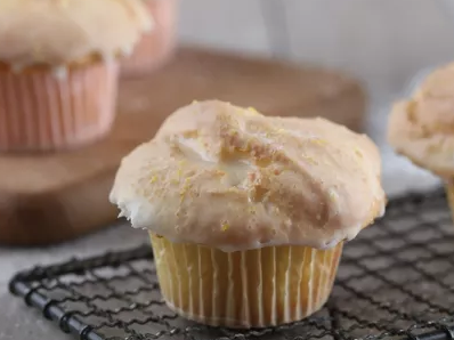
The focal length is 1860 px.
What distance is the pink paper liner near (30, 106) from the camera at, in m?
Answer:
0.656 m
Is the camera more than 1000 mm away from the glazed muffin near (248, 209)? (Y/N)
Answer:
N
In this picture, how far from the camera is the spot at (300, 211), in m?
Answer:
0.518 m
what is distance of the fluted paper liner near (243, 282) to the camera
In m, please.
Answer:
0.531 m
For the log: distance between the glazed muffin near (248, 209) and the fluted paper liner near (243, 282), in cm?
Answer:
2.6 cm
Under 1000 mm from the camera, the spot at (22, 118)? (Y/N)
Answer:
Y
